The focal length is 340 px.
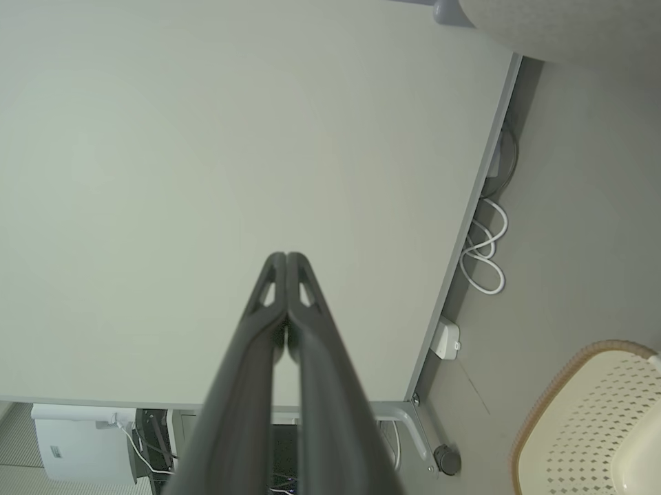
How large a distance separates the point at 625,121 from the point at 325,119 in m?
0.450

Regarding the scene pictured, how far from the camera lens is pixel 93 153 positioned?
56.6 centimetres

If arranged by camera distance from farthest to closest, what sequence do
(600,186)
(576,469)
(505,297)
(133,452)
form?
(133,452), (505,297), (600,186), (576,469)

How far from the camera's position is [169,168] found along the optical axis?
60.3cm

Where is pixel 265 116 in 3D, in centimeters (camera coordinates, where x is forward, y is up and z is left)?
(59.5, 23.7, 11.8)

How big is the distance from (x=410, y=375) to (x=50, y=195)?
95.2 cm

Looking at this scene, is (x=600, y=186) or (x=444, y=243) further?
(x=444, y=243)

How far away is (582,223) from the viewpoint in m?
0.580

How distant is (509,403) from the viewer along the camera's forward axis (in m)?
0.711

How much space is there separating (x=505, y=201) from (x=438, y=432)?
64.7 centimetres

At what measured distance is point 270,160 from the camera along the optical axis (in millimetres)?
631

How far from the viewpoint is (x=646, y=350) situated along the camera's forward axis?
1.060 ft

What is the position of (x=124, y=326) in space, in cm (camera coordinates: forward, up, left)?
(74.2, -18.9, 48.5)

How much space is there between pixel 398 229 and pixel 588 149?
1.112ft

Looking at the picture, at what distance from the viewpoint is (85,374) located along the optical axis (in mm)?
785

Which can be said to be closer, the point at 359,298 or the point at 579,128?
the point at 579,128

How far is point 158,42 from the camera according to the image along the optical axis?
1.684 feet

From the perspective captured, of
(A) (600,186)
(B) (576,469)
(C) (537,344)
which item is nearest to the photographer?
(B) (576,469)

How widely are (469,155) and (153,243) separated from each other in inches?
26.15

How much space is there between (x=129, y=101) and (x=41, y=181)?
23.9 centimetres

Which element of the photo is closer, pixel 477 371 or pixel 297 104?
pixel 297 104

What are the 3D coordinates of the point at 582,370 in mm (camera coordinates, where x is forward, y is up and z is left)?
(403, -139, -282)

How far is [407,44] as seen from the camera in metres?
0.586
